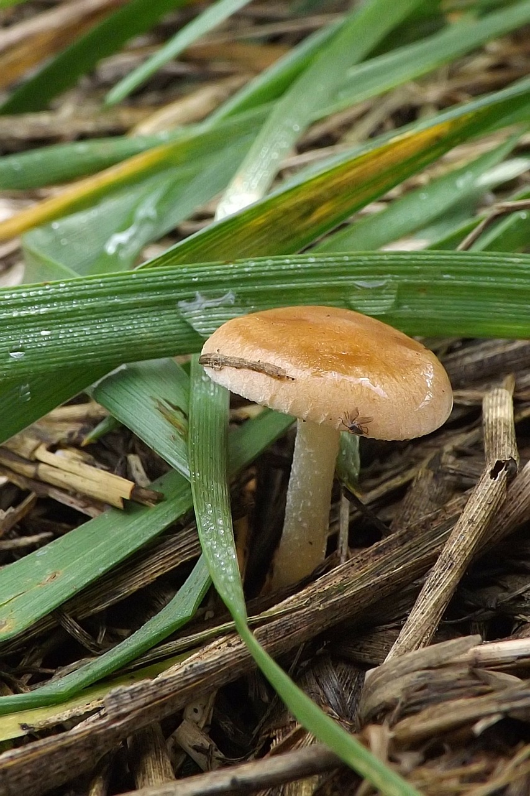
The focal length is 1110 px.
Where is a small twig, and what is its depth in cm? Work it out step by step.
Location: (465, 525)
Edge pixels: (408, 651), (511, 384)
Size in the image = √((511 − 408)² + (651 − 384)²) = 286 px
True size ≈ 3.5 cm
Depth = focal length × true size / size in the image = 1110 × 3.5 / 286 = 13.6 cm
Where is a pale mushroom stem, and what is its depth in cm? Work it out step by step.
Location: (307, 503)
Edge pixels: (292, 583), (322, 425)
Size in the image = √((322 − 292)² + (583 − 425)²) = 161 px
True size ≈ 2.1 cm
Depth = focal length × true size / size in the image = 1110 × 2.1 / 161 = 14.5 cm
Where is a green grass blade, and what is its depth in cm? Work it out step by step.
Location: (214, 485)
Edge pixels: (195, 357), (233, 614)
Size in the image = √((233 − 195)² + (614 − 357)²) = 260 px
True size ≈ 3.2 cm
Depth = focal length × true size / size in the image = 1110 × 3.2 / 260 = 13.7 cm
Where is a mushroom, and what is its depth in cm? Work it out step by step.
Location: (326, 400)
Edge pixels: (305, 576), (331, 306)
Size in the image = √((331 − 305)² + (576 − 306)²) = 271 px
True size ≈ 3.2 cm
Depth = focal length × true size / size in the image = 1110 × 3.2 / 271 = 13.1 cm
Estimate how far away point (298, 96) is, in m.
0.190
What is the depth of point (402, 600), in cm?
13.7
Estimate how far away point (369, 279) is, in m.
0.148
